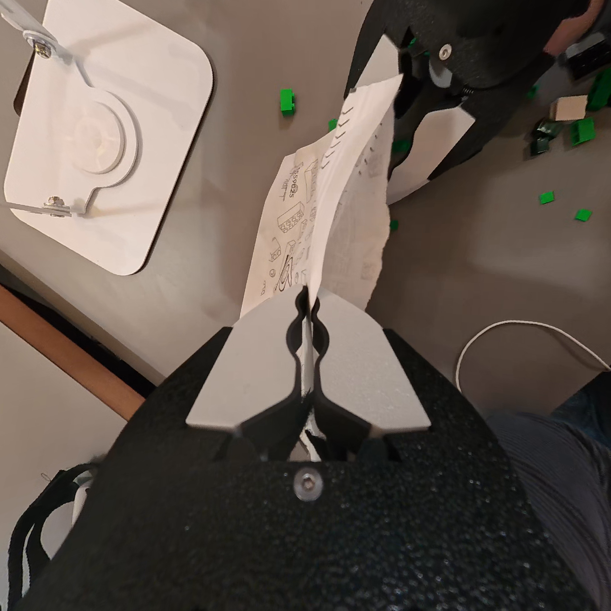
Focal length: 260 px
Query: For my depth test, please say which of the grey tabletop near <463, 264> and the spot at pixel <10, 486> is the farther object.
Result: the spot at pixel <10, 486>
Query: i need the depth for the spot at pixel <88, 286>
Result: 28.2 cm
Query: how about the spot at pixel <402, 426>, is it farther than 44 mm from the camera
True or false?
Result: true
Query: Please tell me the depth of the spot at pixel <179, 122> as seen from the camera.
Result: 23.7 cm
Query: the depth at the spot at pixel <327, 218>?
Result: 11.5 cm
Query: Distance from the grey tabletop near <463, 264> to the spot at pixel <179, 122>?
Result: 29.1 cm
